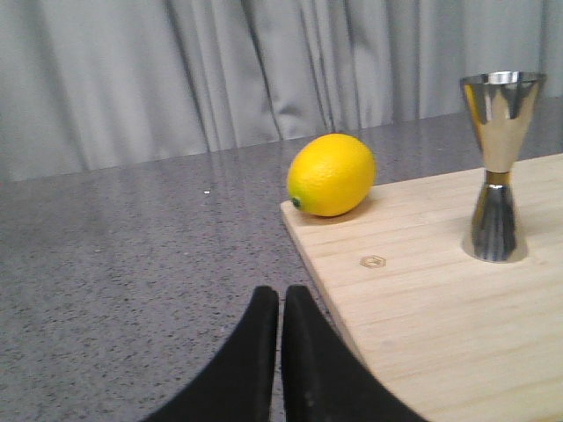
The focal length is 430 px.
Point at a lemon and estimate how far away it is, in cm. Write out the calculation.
Position in the image: (331, 174)
Opposite edges: (288, 174), (376, 174)
Span in pixels = 376 - 288 = 88 px
Physical span ≈ 7.6 cm
Distance = focal length * physical span / span in pixels = 430 * 7.6 / 88 = 37.1 cm
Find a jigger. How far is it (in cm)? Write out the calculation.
Position in the image: (497, 166)
Opposite edges: (502, 71), (502, 261)
Span in pixels = 261 - 71 = 190 px
Physical span ≈ 12.1 cm
Distance = focal length * physical span / span in pixels = 430 * 12.1 / 190 = 27.4 cm
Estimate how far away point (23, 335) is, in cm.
29.9
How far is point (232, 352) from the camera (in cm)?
8.0
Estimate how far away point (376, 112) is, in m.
0.759
